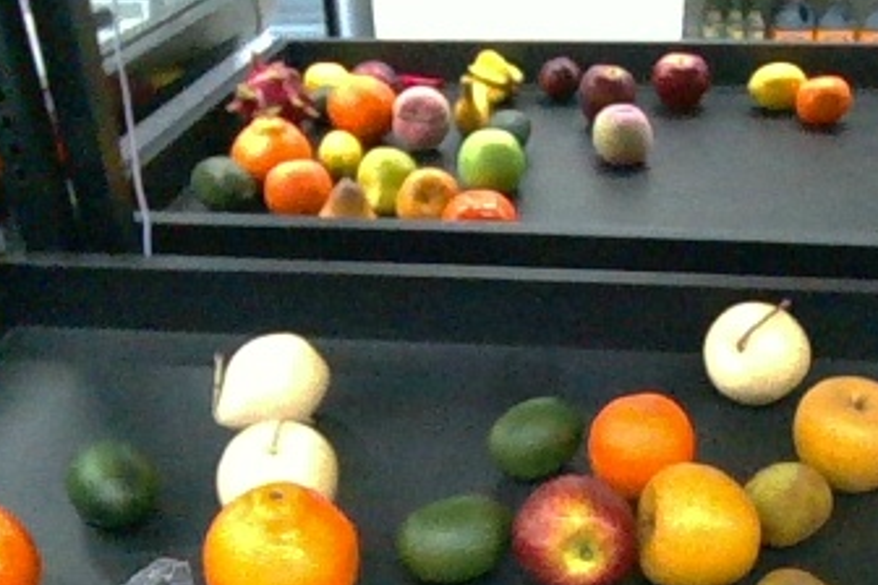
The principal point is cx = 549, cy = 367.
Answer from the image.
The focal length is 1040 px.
Input: What is the position of the red apple expressed in the camera frame? Axes: x right, y down, z forward. Answer in metres.
Output: (0.015, 0.107, 0.660)
Input: Please state where the lemon is relative to the camera as three numbers (x, y, z) in metres, using axes x right, y down, z forward.
Output: (0.351, -0.438, 1.621)
